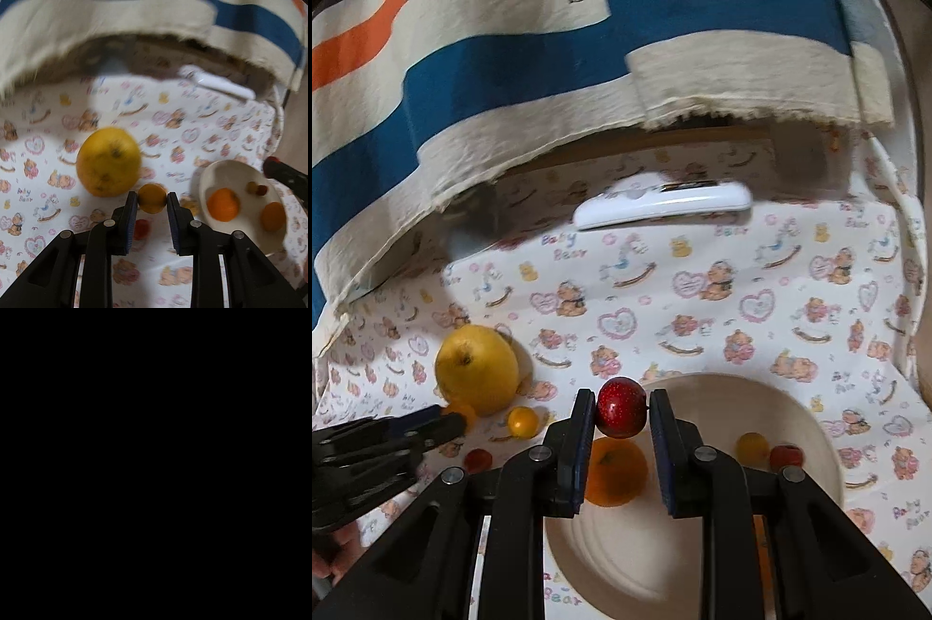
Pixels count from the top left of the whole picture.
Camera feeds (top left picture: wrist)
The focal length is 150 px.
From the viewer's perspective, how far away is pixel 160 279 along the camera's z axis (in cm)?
11.8

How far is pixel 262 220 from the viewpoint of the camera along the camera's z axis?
17.4 cm

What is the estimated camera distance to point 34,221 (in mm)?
133

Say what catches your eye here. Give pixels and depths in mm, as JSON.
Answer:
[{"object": "bowl", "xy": [203, 180], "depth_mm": 215}, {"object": "small orange fruit", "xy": [152, 198], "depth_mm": 124}, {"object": "large yellow citrus", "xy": [108, 162], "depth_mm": 150}, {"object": "small red tomato", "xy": [142, 228], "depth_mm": 160}]

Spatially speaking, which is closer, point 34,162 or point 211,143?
point 34,162

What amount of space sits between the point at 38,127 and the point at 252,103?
39.9cm

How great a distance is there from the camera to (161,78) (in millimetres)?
183

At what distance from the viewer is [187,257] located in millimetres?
142

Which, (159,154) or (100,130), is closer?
(100,130)

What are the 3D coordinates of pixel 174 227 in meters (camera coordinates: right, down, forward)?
(0.013, 0.046, 0.082)

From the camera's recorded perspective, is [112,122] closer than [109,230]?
No

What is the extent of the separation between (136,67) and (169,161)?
0.613 feet

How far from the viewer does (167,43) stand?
0.861 ft

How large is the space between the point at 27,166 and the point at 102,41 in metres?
0.219

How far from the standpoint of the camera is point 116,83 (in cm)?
16.2

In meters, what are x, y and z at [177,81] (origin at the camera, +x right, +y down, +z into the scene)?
(0.034, -0.104, 0.189)

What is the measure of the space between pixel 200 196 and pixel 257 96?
0.995ft

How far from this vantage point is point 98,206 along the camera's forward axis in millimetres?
180
